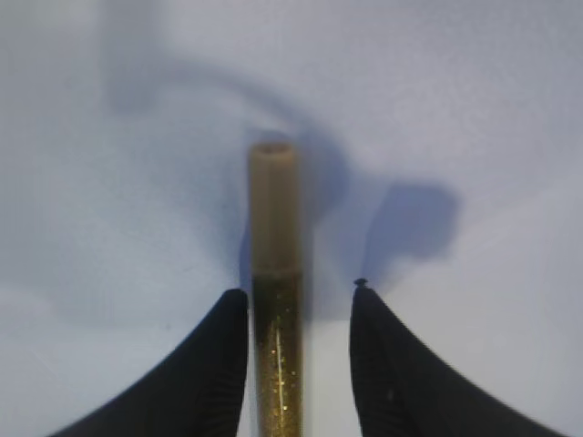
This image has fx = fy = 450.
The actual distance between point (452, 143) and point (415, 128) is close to 0.4 inches.
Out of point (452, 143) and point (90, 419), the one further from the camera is point (452, 143).
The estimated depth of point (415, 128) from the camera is 4.3 inches.
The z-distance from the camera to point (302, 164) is 4.4 inches.
